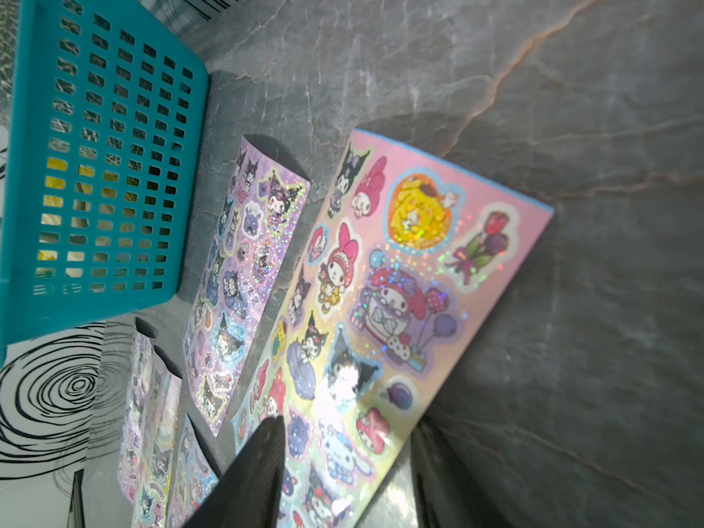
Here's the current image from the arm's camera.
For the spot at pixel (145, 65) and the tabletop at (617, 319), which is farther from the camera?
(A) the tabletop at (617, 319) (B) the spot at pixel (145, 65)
B
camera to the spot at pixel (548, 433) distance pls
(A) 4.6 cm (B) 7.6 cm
B
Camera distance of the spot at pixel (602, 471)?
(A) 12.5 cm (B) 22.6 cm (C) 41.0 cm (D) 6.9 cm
D
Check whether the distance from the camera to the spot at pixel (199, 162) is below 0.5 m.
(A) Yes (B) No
A
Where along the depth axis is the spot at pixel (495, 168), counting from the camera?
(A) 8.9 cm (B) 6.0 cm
A
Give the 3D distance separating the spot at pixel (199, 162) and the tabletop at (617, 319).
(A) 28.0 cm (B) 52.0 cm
A
